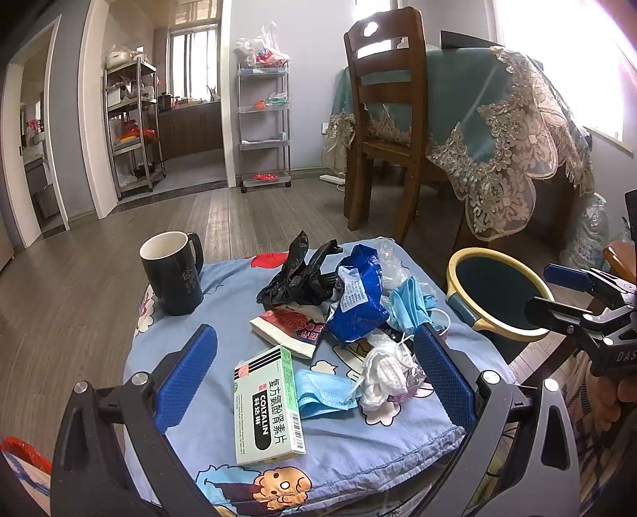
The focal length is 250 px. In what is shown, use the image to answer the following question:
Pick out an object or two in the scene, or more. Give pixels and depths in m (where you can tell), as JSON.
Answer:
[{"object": "brown wooden chair", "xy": [382, 119], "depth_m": 0.746}, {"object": "black plastic bag", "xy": [296, 274]}, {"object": "teal lace-trimmed cloth", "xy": [497, 119]}, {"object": "crumpled blue foil wrapper", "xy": [358, 298], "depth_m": 0.281}, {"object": "flat green-and-white medicine box", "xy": [268, 405], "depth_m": 0.203}, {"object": "crumpled light blue face mask", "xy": [322, 393], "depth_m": 0.229}]

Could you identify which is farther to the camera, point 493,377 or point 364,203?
point 364,203

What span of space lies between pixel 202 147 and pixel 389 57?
10.461 feet

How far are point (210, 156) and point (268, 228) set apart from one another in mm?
2483

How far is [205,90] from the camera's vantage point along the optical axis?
295.3 centimetres

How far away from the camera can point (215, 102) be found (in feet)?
8.883

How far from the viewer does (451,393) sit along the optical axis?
0.069 meters

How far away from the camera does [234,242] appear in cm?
101.4

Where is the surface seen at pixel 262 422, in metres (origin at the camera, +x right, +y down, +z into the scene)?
(-0.049, 0.152, 0.191)

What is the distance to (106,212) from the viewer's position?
1430mm

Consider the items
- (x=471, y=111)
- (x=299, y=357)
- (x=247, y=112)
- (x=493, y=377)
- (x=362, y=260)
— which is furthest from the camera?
(x=247, y=112)

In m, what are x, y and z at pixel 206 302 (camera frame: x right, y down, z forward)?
(-0.178, 0.068, 0.368)

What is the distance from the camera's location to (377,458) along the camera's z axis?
181mm

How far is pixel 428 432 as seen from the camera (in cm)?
19.9

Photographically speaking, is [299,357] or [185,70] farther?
[185,70]

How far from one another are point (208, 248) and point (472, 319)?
977 millimetres

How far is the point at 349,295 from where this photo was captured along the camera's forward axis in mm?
290

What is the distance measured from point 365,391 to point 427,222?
117.8 cm
